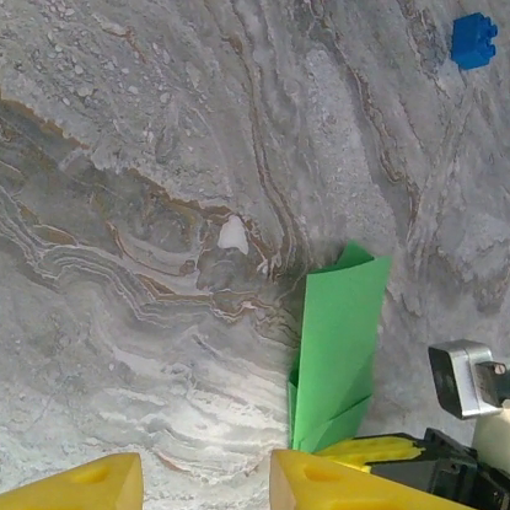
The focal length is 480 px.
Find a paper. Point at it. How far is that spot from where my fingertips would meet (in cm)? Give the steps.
Where the fingertips would meet: pixel (203, 477), depth ~ 9.3 cm
Paper: pixel (338, 350), depth ~ 30.0 cm
Ahead = object depth - fingertip depth = 30.0 - 9.3 = 20.7 cm
Right of the fingertips ~ 8.7 cm
Down from the fingertips ~ -0.1 cm
Total distance = sqrt(ahead**2 + right**2 + down**2) = sqrt(20.7**2 + 8.7**2 + (-0.1)**2) = 22.5 cm
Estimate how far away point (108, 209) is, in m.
0.192
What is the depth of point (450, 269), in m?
0.426
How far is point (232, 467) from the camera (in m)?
0.252
